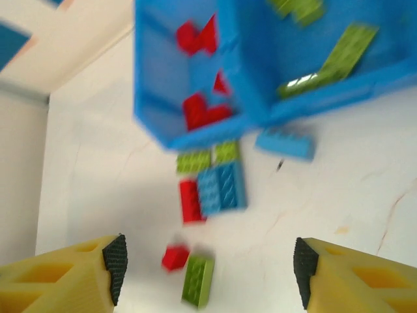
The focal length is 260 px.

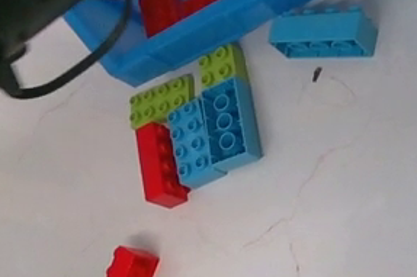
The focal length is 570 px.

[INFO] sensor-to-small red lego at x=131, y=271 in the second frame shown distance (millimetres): 440
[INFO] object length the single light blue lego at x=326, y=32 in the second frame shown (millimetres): 69
